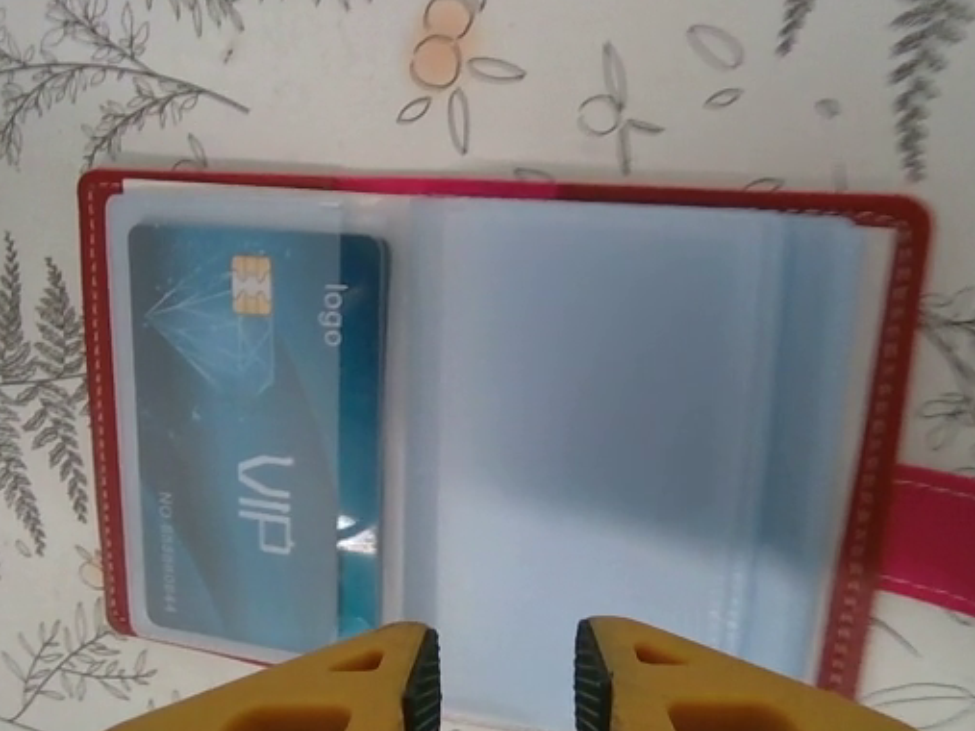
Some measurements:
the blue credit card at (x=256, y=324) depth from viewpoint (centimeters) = 15
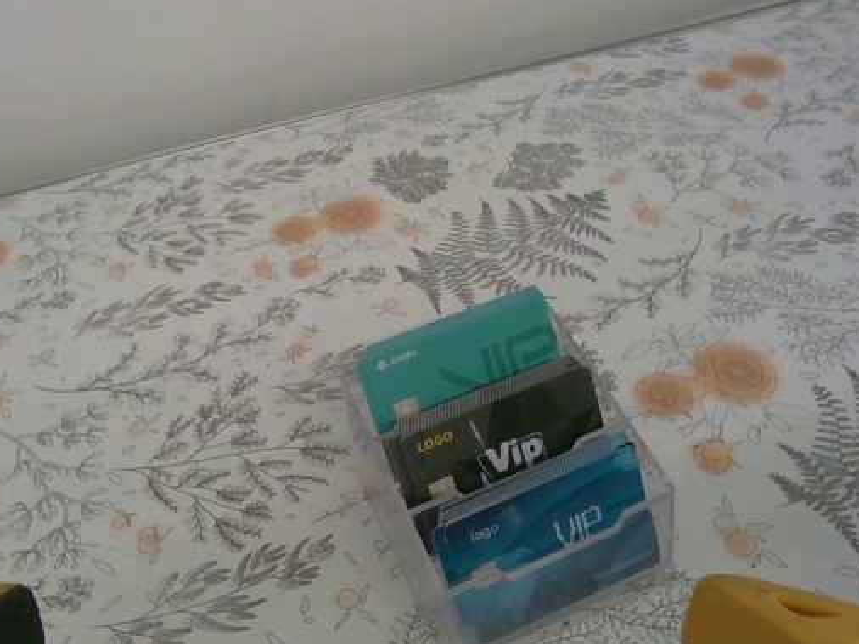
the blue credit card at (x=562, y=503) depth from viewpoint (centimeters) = 27
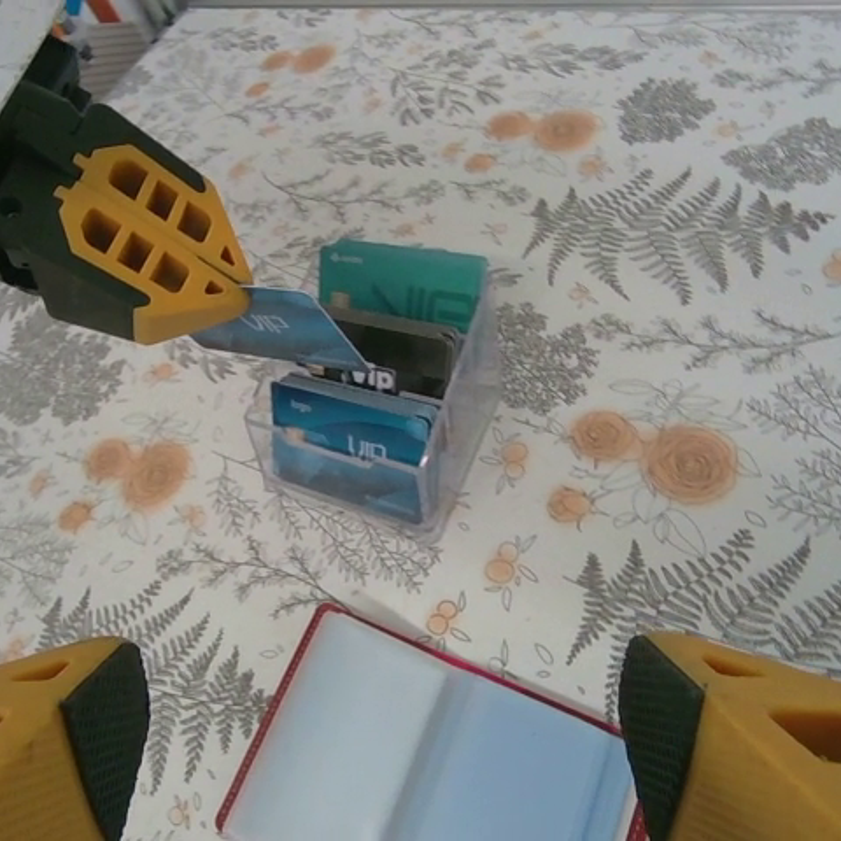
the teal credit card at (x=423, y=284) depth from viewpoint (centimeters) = 34
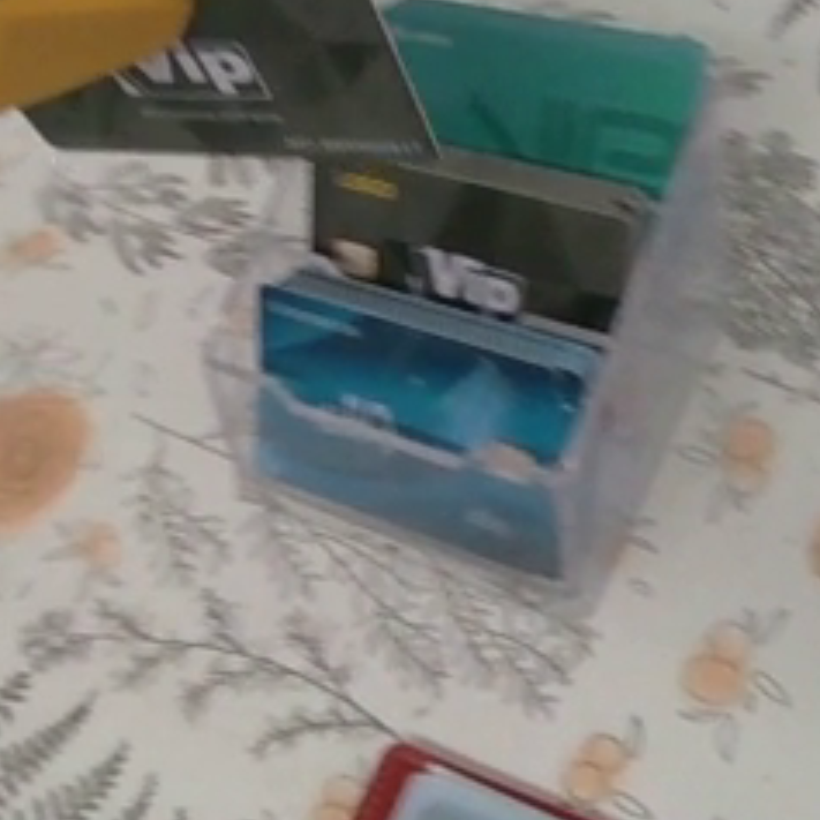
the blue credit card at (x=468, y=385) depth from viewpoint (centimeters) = 32
